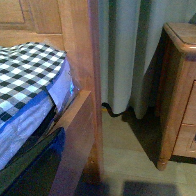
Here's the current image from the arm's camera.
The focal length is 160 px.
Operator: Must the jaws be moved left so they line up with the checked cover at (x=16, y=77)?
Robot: yes
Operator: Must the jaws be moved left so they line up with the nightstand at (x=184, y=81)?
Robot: no
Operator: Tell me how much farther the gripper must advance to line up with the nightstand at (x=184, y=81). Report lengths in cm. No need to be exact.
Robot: 31
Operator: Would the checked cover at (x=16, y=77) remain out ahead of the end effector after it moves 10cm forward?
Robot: yes
